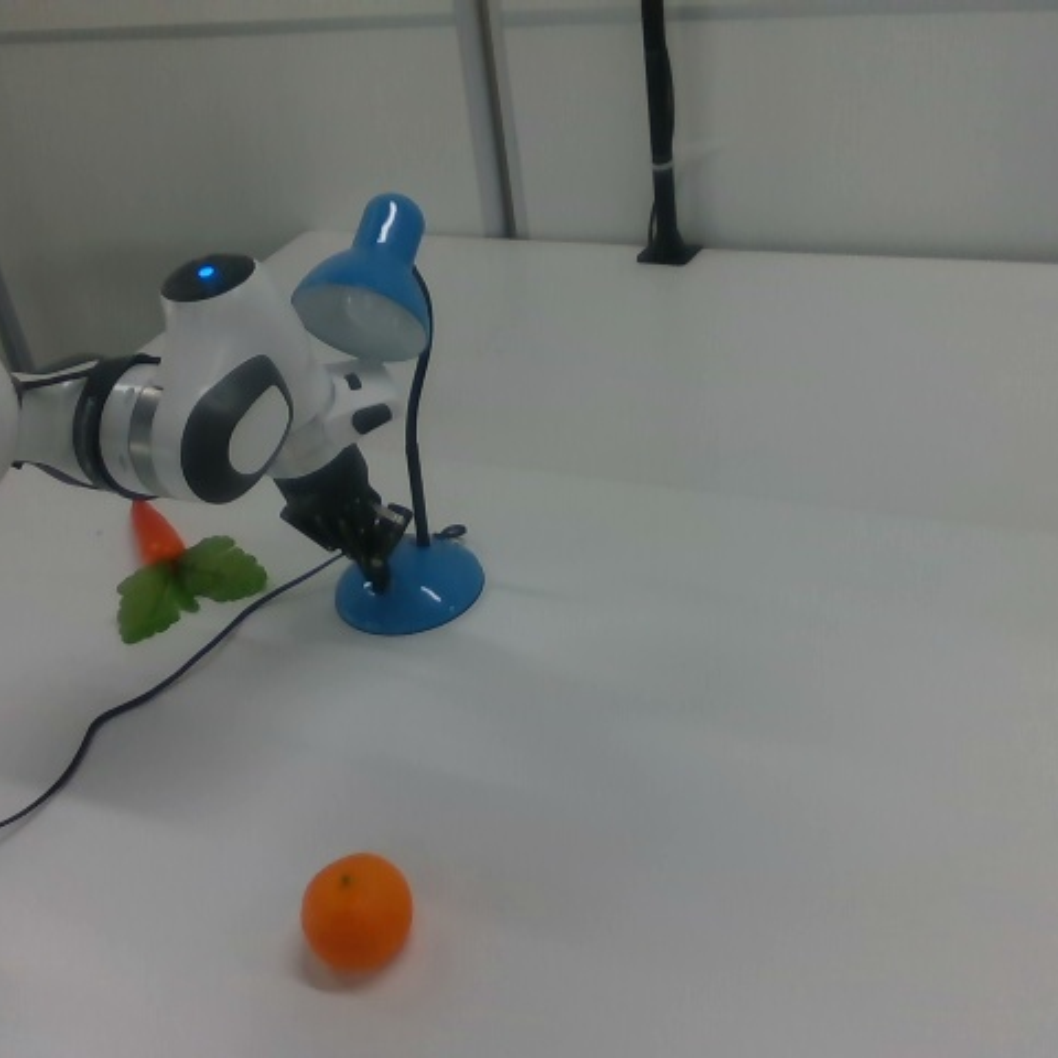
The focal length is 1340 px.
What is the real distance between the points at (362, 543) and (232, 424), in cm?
25.4
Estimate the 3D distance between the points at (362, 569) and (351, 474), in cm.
13.5
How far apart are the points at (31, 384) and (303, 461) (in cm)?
21.2
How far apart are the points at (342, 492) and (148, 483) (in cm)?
18.6
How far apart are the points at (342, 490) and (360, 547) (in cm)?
8.2
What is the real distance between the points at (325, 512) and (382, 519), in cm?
5.4
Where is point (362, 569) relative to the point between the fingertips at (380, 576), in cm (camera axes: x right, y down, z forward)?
-1.4, -0.7, -1.9
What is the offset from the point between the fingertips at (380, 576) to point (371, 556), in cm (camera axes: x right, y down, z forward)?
-0.3, -1.9, -4.6
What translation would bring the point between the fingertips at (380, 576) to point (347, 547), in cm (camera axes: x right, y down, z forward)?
-2.5, -2.7, -4.3
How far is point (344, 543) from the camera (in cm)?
117.0
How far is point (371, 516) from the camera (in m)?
1.122
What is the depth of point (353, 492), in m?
1.100
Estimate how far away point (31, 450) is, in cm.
93.5
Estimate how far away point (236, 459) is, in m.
0.938
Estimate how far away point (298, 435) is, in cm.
102.8
